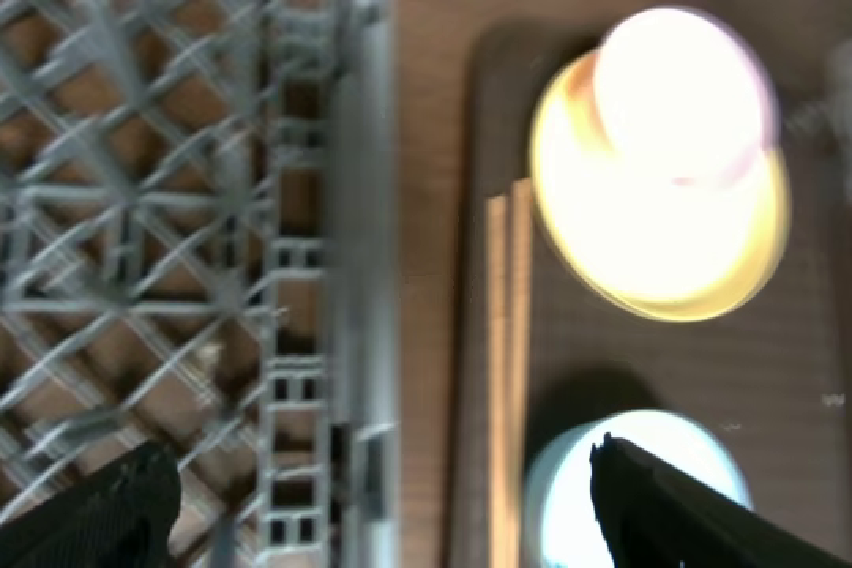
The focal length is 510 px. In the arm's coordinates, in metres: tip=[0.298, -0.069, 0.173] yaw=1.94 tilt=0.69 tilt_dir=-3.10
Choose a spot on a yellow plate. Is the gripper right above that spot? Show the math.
Yellow plate: at (737, 213)
Going straight down, the gripper lands at: (292, 413)
Gap right in the image: about 0.296 m
Gap up in the image: about 0.133 m
Image right, in the arm's axes = (cos(yaw), sin(yaw)) = (cos(1.94), sin(1.94)) = (-0.361, 0.933)
Image up, in the arm's axes = (-sin(yaw), cos(yaw)) = (-0.933, -0.361)
Move = gap right * image right + gap up * image up = 0.296 * (-0.361, 0.933) + 0.133 * (-0.933, -0.361) = (-0.231, 0.228) m
Target = tip + move = (0.298, -0.069) + (-0.231, 0.228) = (0.067, 0.159) m
Length of the move = sqrt((-0.231)^2 + 0.228^2) = 0.325 m
Lined up (within 0.02 m)? 0.325 >= 0.02, so no
